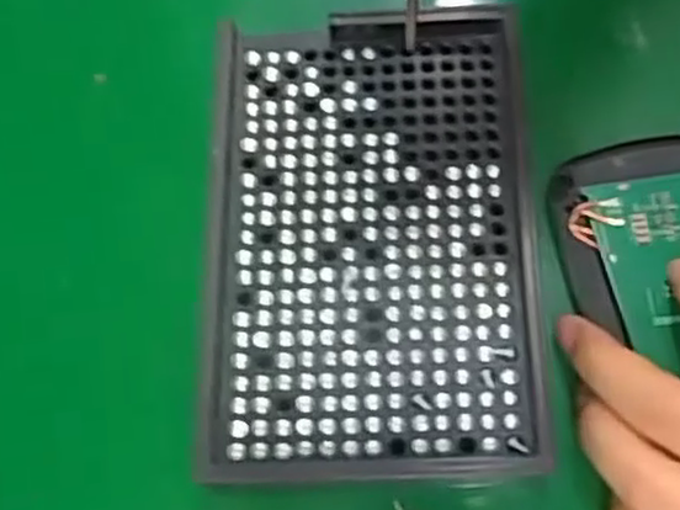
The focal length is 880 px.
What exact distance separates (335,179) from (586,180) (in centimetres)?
7.5

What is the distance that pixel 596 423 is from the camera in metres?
0.219

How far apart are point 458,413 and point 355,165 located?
78 millimetres

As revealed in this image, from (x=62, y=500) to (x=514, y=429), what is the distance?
0.122 m

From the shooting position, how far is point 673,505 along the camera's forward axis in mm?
200

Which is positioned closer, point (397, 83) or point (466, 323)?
point (466, 323)

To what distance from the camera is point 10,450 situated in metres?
0.248

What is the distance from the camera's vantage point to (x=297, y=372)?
237mm

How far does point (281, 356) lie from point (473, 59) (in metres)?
0.107

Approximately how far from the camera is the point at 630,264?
247mm

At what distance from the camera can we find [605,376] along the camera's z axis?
222mm

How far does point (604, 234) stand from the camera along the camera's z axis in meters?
0.252

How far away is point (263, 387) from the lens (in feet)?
0.776

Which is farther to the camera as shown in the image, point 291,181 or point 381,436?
point 291,181

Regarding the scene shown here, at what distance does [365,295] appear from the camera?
242mm

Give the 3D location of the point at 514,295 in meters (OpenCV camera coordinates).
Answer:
(0.048, 0.011, 0.238)

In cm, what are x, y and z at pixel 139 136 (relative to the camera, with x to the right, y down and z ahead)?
(-6.5, -3.9, 28.7)

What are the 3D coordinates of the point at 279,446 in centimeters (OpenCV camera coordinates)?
(-1.6, 5.0, 23.0)

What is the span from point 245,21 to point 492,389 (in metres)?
0.154

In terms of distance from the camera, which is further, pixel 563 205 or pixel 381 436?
pixel 563 205
